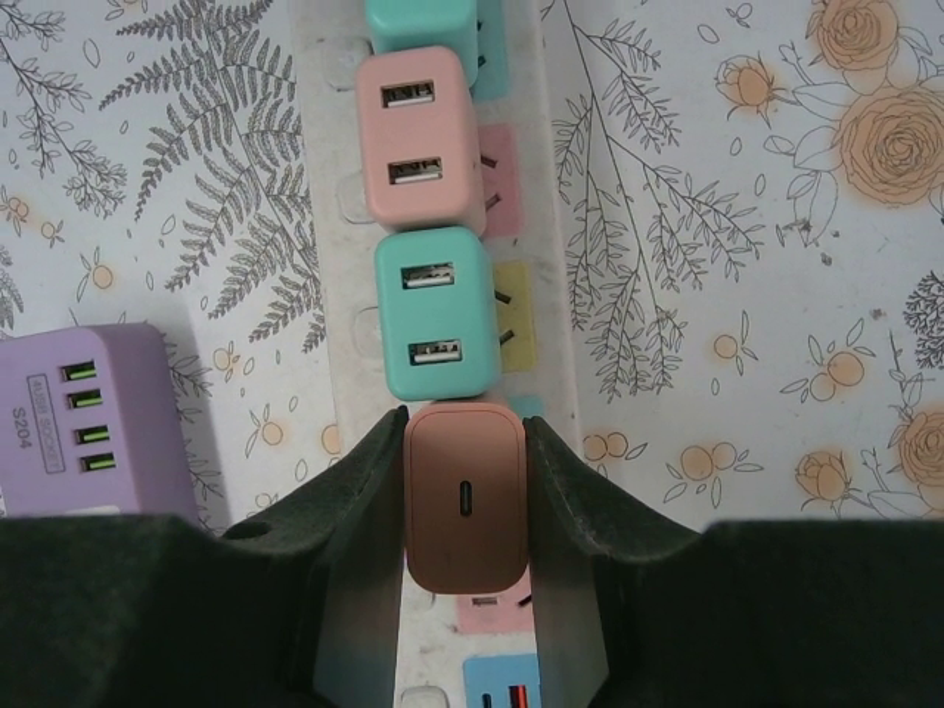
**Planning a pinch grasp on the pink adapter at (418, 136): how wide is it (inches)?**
1.1 inches

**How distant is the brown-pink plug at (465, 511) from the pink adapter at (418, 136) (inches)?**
3.3 inches

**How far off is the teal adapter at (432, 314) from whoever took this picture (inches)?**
5.2 inches

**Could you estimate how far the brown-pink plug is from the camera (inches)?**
4.8 inches

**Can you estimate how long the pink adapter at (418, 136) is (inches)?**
1.6 inches

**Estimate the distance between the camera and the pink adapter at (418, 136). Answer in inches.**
5.2 inches

